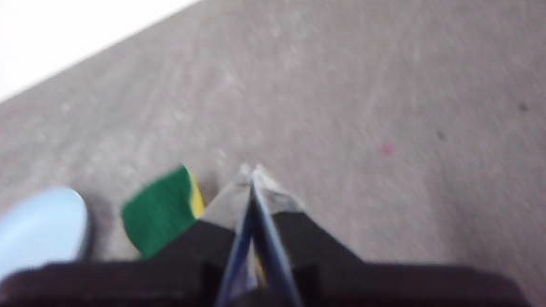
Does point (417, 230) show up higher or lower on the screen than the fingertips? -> Lower.
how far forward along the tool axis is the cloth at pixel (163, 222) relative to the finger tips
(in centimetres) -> 15.0
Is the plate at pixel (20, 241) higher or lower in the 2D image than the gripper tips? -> Lower.
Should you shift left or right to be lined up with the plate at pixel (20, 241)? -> left
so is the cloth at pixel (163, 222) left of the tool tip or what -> Yep.
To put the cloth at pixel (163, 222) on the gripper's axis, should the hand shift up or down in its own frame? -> down
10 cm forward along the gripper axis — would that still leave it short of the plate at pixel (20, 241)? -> Yep.
